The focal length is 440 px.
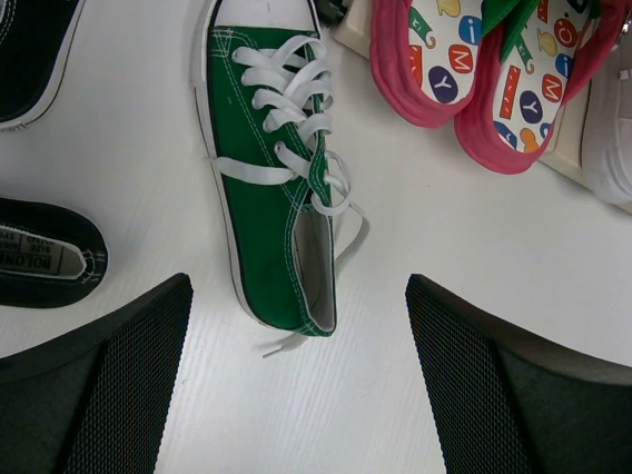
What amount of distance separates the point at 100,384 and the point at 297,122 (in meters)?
0.209

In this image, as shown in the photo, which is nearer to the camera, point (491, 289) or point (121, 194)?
point (121, 194)

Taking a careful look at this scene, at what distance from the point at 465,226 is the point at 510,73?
13.3cm

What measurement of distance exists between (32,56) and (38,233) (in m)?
0.104

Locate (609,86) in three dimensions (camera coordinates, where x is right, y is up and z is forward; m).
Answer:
(0.268, 0.138, 0.397)

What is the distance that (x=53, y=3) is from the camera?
9.46 inches

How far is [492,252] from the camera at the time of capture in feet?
1.339

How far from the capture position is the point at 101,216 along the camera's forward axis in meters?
0.288

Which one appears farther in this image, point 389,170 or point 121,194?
point 389,170

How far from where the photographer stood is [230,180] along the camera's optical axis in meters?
0.289

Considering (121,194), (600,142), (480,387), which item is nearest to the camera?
(480,387)

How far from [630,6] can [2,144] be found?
1.463ft

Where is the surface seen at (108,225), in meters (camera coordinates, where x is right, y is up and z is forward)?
(-0.139, 0.008, 0.290)

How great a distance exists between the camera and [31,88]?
24.7 centimetres

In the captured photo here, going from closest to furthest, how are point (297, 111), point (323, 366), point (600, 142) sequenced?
1. point (297, 111)
2. point (323, 366)
3. point (600, 142)

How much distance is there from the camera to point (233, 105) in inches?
11.20

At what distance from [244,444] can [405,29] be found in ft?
1.044

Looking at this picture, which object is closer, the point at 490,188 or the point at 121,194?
the point at 121,194

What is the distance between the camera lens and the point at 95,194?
28.7cm

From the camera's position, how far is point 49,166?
27.7 centimetres

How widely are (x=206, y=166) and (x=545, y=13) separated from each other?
0.996 feet

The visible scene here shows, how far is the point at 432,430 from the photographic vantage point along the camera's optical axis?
382mm

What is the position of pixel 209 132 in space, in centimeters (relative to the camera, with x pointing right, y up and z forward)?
(-7.2, 7.1, 29.4)
